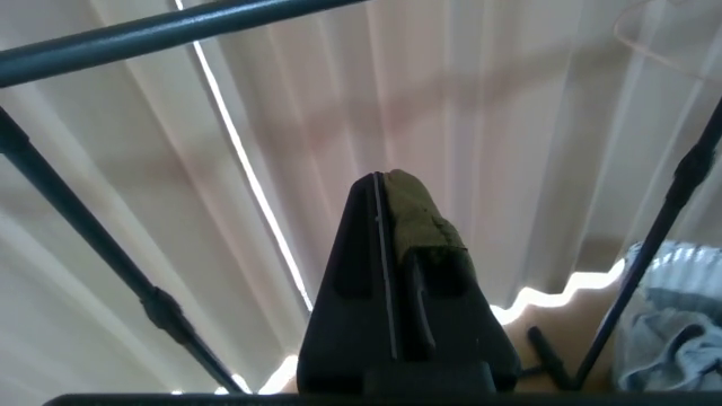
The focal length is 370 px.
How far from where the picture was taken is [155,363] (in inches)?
36.35

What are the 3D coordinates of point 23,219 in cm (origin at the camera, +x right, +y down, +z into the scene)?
(-53.5, 2.6, 57.6)

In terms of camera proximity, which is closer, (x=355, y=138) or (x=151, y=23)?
(x=151, y=23)

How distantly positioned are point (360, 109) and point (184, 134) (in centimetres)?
27.9

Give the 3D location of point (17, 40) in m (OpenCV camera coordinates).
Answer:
(-0.403, -0.193, 0.428)

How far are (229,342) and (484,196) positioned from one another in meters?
0.677

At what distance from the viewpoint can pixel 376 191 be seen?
120 millimetres

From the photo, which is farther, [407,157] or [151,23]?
[407,157]

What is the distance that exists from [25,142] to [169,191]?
372 millimetres

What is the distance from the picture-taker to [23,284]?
679 mm

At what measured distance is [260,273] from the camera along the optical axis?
785 mm

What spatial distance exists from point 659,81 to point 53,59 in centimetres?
92.3

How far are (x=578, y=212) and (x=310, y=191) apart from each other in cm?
64.5

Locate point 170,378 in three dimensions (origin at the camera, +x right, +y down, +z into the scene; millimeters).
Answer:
(-505, 474, 975)

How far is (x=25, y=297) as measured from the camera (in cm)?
69.6

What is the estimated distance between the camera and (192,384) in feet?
3.328

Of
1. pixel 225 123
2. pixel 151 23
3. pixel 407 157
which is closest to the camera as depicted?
pixel 151 23

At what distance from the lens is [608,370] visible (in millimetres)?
830

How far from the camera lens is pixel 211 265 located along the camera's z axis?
73.8cm

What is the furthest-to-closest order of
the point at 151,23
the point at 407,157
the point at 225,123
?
the point at 407,157, the point at 225,123, the point at 151,23

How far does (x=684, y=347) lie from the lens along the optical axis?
1.647ft

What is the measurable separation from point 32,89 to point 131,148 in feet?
0.438
